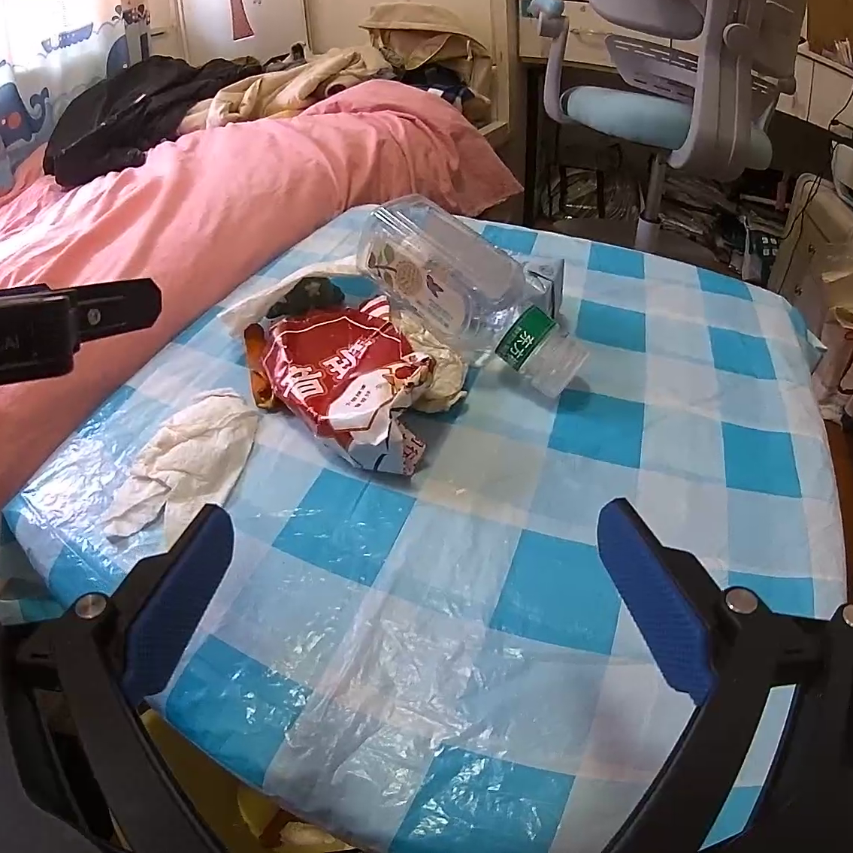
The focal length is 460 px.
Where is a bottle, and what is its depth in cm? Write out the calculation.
Pixel: (475, 297)
Edges: (440, 338), (505, 252)
Apparent size = sqrt((505 - 440)^2 + (338 - 252)^2) = 108 px
Actual size ≈ 6.8 cm
Depth = focal length * actual size / apparent size = 460 * 6.8 / 108 = 29.0 cm
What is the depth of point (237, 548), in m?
0.212
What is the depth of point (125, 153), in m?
0.770
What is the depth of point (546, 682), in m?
0.155
